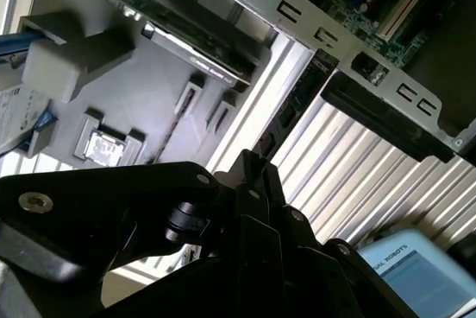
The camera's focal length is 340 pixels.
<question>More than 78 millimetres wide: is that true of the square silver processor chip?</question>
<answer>no</answer>
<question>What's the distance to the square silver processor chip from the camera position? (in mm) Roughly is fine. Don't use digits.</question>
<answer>three hundred fifty-eight millimetres</answer>
